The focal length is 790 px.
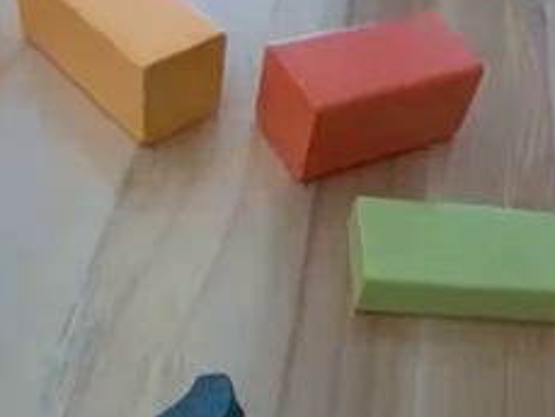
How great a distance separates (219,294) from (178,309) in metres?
0.012

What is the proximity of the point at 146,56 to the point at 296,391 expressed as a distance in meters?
0.097

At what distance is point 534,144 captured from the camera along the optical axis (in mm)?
263

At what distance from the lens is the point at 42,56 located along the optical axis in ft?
0.836

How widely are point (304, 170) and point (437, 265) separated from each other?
0.051m

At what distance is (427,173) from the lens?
0.809 ft

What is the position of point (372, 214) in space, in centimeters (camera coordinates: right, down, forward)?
(2.6, 0.2, 21.2)

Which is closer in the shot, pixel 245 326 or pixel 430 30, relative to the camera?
pixel 245 326

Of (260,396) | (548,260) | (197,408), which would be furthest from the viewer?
(548,260)

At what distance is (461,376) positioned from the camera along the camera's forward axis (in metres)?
0.199

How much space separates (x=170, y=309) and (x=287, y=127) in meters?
0.065

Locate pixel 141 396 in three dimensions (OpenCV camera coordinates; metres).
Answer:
(-0.031, 0.044, 0.184)

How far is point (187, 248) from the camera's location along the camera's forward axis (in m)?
0.214

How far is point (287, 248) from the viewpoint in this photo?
21.9cm

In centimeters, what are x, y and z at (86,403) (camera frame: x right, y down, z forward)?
(-4.4, 4.5, 18.1)

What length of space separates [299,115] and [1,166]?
83mm

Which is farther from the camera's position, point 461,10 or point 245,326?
point 461,10

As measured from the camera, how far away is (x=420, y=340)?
0.205 metres

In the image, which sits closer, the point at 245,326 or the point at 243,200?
the point at 245,326

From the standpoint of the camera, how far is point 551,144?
26.4 cm

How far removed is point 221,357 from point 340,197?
0.066 m

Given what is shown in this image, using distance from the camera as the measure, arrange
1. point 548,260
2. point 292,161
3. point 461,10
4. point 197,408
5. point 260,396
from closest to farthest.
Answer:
point 197,408
point 260,396
point 548,260
point 292,161
point 461,10

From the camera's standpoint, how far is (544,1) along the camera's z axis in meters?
0.321
